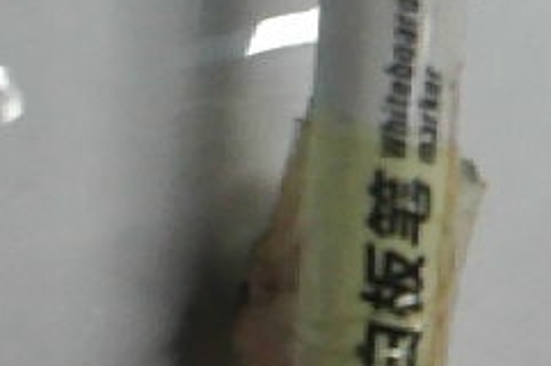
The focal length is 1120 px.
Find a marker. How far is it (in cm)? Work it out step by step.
Position in the image: (380, 168)
Opposite edges: (301, 225), (458, 236)
Apparent span = sqrt((458 - 301)**2 + (236 - 225)**2) = 157 px
True span ~ 1.4 cm
Depth = focal length * true span / apparent span = 1120 * 1.4 / 157 = 10.0 cm
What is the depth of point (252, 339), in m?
0.113
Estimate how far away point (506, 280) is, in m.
0.152
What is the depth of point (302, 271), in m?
0.103
